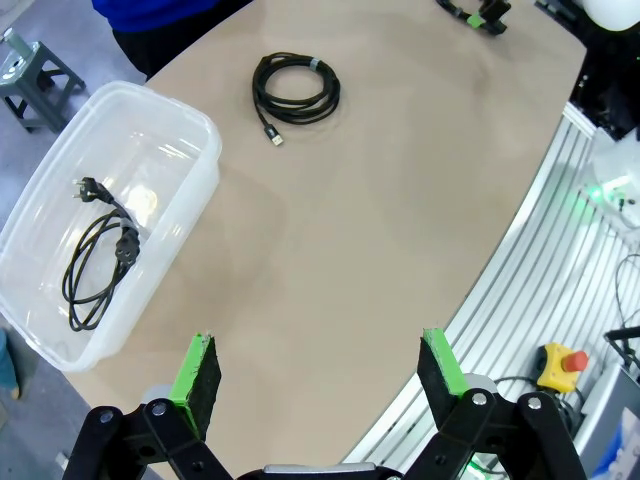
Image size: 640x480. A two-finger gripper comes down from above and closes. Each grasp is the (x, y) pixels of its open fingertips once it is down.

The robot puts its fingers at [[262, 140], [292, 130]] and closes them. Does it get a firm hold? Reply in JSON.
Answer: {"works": false, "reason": "slips"}

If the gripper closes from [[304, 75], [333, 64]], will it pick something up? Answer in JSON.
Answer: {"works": true}

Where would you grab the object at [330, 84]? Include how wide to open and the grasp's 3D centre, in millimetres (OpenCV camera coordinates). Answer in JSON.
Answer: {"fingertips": [[244, 103], [275, 90]], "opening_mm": 52, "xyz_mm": [-87, -227, 515]}

